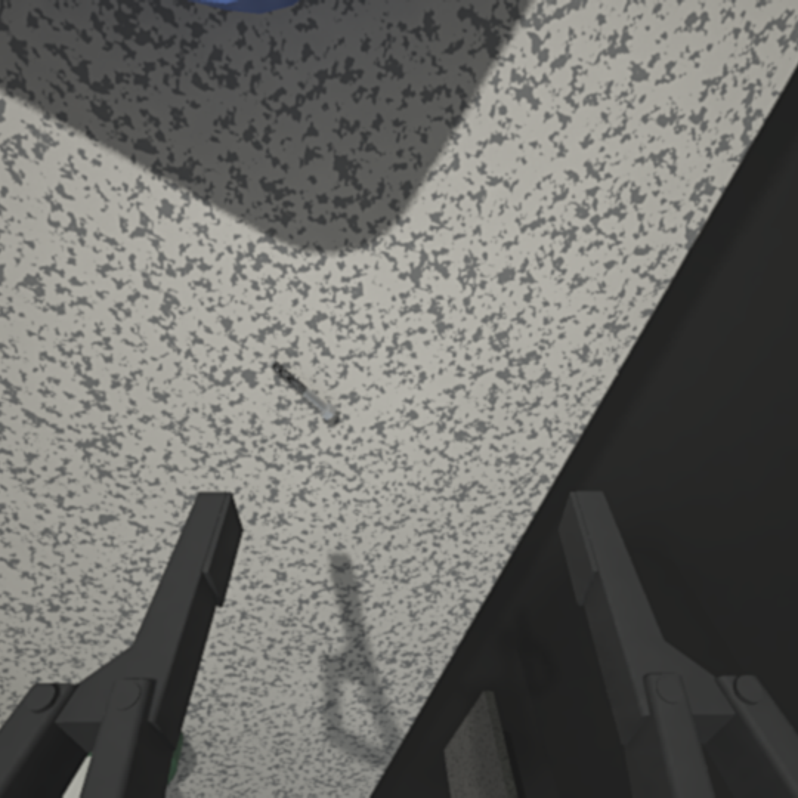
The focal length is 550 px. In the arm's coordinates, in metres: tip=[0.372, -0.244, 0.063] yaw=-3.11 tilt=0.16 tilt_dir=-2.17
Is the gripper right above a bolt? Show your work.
Bolt: pixel (303, 390)
Where the gripper would land: (383, 359)
Error right in the image ≈ -0.031 m
Error up in the image ≈ -0.010 m
Image right, in the arm's axes = (cos(yaw), sin(yaw)) = (cos(-3.11), sin(-3.11)) = (-1.000, -0.032)
Image up, in the arm's axes = (-sin(yaw), cos(yaw)) = (0.032, -1.000)
Move = error right * image right + error up * image up = -0.031 * (-1.000, -0.032) + (-0.010) * (0.032, -1.000) = (0.031, 0.011) m
Target = tip + move = (0.372, -0.244) + (0.031, 0.011) = (0.403, -0.233) m
Distance to move = sqrt(0.031^2 + 0.011^2) = 0.033 m
Lined up (within 0.02 m)? 0.033 >= 0.02, so no
